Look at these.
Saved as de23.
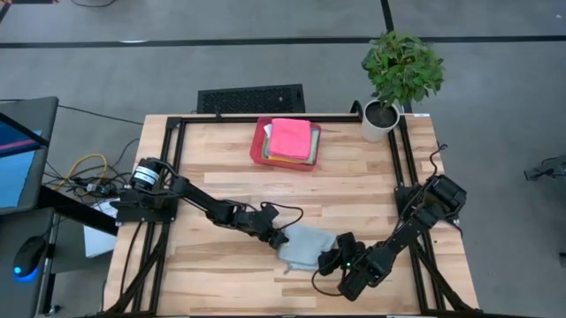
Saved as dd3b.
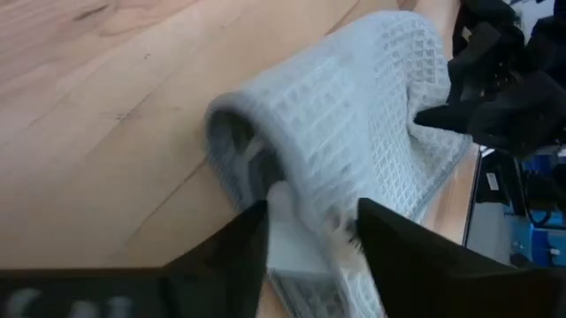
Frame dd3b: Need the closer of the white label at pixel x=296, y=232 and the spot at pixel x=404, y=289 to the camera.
spot at pixel x=404, y=289
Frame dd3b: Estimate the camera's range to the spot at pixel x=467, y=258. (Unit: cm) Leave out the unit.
6.1
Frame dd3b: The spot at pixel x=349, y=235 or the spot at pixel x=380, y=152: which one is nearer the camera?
spot at pixel x=349, y=235
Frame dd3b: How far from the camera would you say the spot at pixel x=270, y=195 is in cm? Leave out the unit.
11.9
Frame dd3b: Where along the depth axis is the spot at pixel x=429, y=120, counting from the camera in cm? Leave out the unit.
19.2
